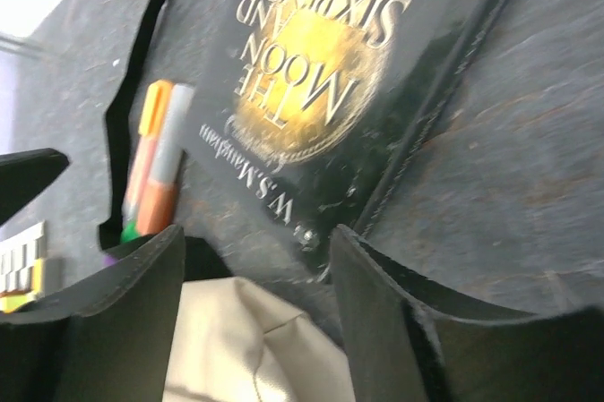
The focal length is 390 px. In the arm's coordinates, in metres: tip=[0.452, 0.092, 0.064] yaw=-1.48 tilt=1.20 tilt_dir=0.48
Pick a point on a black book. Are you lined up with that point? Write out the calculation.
Black book: at (343, 47)
Going straight down, the gripper lands at: (315, 234)
Gap right in the image ≈ 0.021 m
Gap up in the image ≈ 0.081 m
Image right, in the arm's axes = (cos(yaw), sin(yaw)) = (cos(-1.48), sin(-1.48)) = (0.091, -0.996)
Image up, in the arm's axes = (-sin(yaw), cos(yaw)) = (0.996, 0.091)
Move = gap right * image right + gap up * image up = 0.021 * (0.091, -0.996) + 0.081 * (0.996, 0.091) = (0.083, -0.014) m
Target = tip + move = (0.452, 0.092) + (0.083, -0.014) = (0.535, 0.078) m
Length of the move = sqrt(0.083^2 + (-0.014)^2) = 0.084 m
Lined up (within 0.02 m)? 0.084 >= 0.02, so no
